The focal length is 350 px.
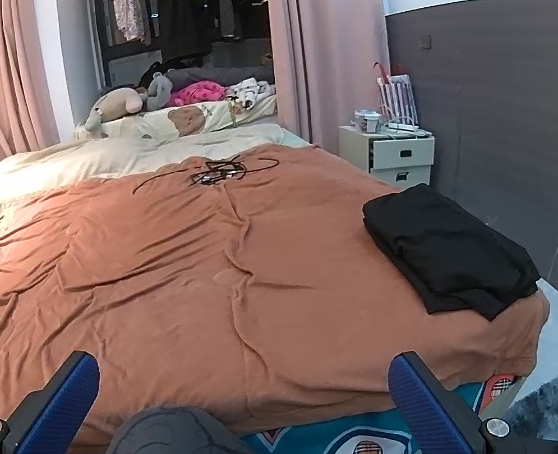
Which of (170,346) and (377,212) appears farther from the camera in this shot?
(377,212)

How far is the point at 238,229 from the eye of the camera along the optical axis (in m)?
0.719

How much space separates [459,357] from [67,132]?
2.387 metres

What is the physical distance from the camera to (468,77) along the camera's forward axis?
151.5 cm

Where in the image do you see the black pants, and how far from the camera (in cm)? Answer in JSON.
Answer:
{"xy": [450, 252], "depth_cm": 50.7}

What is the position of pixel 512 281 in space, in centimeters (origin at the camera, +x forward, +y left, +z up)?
(45.3, -35.9, -7.5)

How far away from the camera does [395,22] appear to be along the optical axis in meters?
1.851

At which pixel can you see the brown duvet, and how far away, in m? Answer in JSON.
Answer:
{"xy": [147, 269], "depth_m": 0.584}

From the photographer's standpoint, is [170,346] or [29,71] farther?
[29,71]

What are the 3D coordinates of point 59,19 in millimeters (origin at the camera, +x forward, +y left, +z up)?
(1649, 1338, 1362)

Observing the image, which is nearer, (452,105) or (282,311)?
(282,311)

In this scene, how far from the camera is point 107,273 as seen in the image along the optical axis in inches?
22.48

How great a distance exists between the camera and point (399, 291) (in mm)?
501

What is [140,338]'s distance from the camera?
42.2 cm

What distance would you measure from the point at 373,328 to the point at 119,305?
1.213ft

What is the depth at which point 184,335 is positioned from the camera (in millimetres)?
430

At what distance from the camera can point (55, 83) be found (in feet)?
5.944

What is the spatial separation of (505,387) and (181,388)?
1.740 ft

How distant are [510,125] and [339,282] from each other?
1.429 meters
